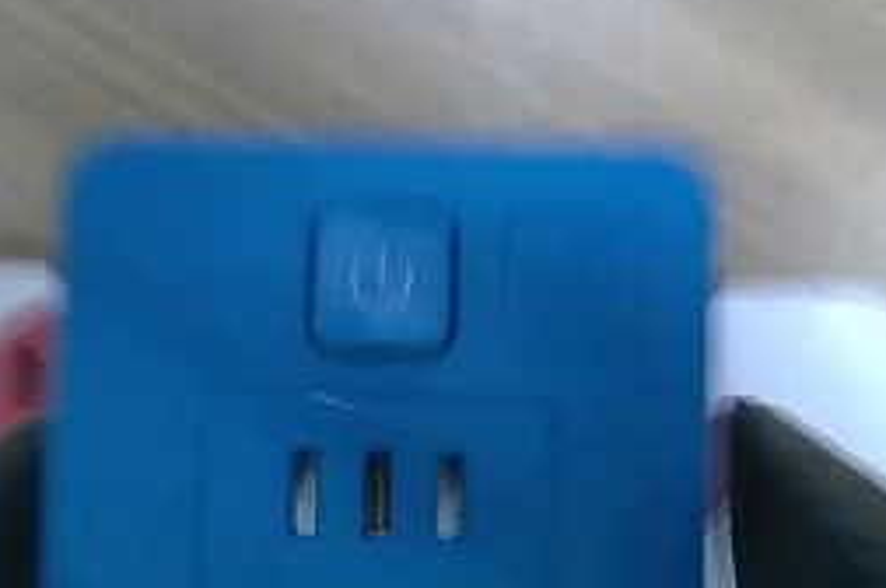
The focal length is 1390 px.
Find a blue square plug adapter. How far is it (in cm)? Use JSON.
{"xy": [372, 498], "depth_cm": 11.9}
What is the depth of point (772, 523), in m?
0.130
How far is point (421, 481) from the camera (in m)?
0.119
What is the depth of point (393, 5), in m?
0.224
